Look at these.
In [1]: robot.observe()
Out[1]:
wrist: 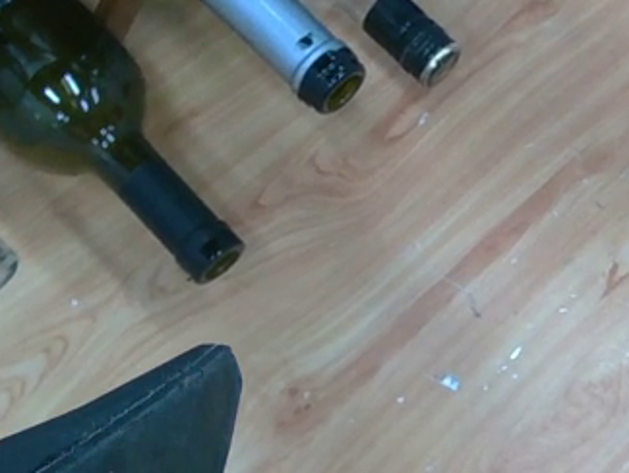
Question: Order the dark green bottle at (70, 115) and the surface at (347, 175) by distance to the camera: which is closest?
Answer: dark green bottle at (70, 115)

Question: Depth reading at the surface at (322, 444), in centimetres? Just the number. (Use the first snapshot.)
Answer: 45.3

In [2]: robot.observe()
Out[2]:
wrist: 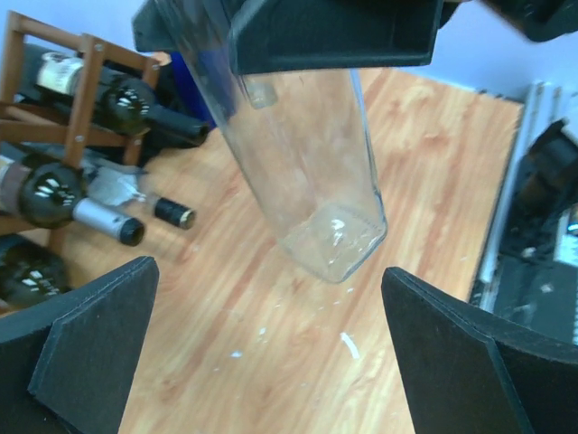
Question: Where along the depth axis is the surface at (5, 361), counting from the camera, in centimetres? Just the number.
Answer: 6.3

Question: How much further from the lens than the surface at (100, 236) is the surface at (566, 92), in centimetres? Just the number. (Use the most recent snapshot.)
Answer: 19.3

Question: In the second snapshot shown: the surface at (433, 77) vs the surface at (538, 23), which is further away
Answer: surface at (433, 77)

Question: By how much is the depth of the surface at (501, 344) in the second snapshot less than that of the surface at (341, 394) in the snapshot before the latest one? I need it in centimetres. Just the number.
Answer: 38.4

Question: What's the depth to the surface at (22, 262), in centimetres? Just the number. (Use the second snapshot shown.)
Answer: 41.1

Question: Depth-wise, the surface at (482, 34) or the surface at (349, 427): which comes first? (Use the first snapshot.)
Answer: surface at (349, 427)

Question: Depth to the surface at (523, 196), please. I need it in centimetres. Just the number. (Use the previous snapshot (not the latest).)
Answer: 49.1

